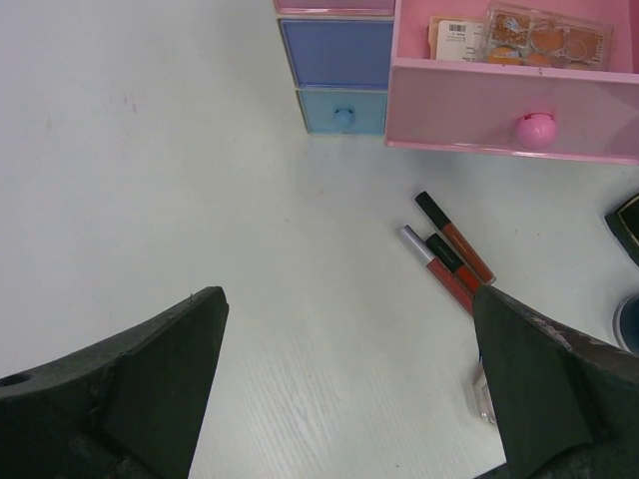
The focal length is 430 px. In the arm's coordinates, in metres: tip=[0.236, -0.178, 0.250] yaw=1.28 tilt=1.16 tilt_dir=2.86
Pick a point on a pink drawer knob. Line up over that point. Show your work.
Pink drawer knob: at (536, 125)
Going straight down, the gripper lands at: (357, 337)
Gap right in the image ≈ 0.090 m
Gap up in the image ≈ 0.086 m
Image right, in the arm's axes = (cos(yaw), sin(yaw)) = (cos(1.28), sin(1.28)) = (0.287, 0.958)
Image up, in the arm's axes = (-sin(yaw), cos(yaw)) = (-0.958, 0.287)
Move = gap right * image right + gap up * image up = 0.090 * (0.287, 0.958) + 0.086 * (-0.958, 0.287) = (-0.057, 0.111) m
New position = tip + move = (0.236, -0.178) + (-0.057, 0.111) = (0.179, -0.067) m
Distance to move = sqrt((-0.057)^2 + 0.111^2) = 0.125 m
Lined up before the move (within 0.02 m)? 0.125 >= 0.02, so no
